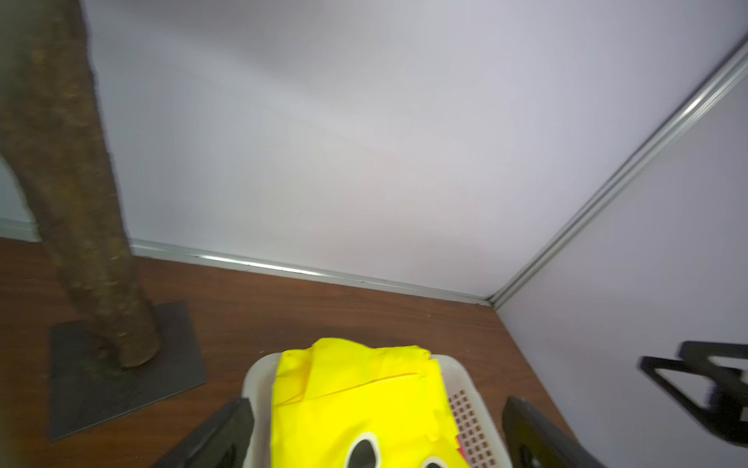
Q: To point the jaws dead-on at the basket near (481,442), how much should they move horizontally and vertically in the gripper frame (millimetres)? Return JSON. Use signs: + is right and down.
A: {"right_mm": 158, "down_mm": 322}
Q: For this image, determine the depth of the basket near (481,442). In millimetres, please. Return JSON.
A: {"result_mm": 383}
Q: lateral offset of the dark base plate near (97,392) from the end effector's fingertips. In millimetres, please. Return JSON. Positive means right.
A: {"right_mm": -322}
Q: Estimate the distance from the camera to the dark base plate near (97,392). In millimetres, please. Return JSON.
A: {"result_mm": 303}
